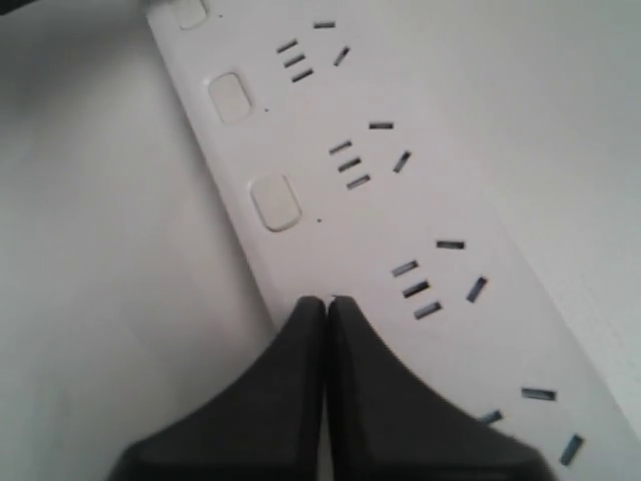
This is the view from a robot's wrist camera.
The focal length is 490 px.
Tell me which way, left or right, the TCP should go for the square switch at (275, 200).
left
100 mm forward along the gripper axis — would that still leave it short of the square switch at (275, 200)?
No.
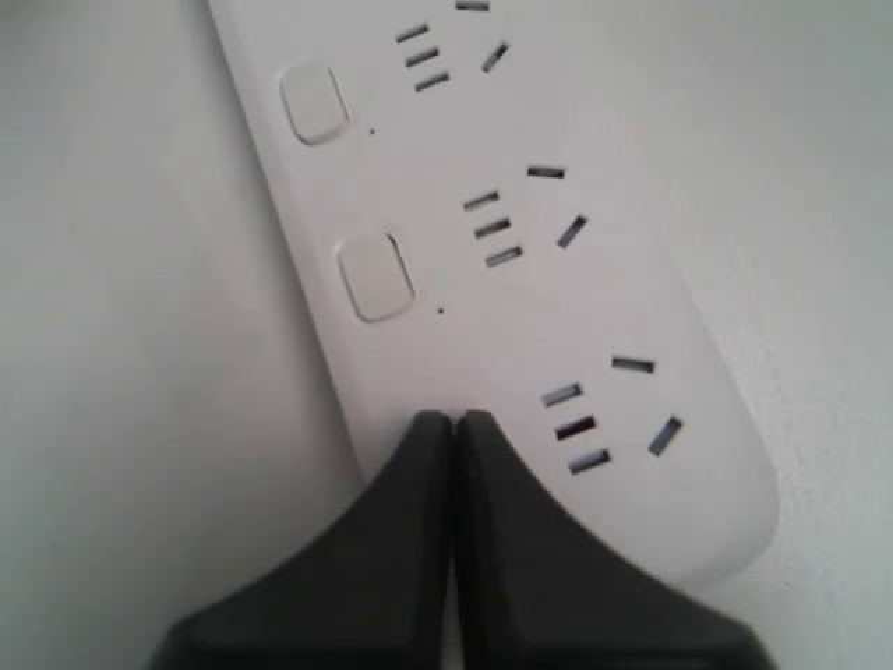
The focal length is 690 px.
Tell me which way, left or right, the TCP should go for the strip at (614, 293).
right
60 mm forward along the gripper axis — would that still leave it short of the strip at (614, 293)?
No.
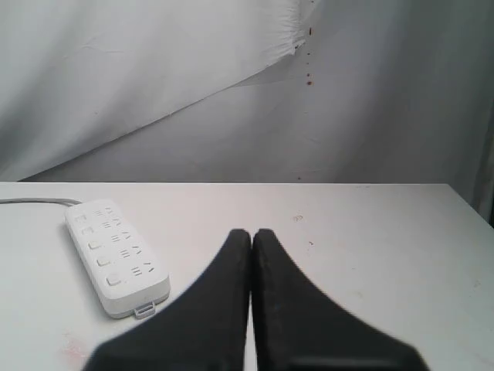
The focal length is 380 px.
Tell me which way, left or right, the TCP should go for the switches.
left
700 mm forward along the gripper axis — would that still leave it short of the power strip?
No.
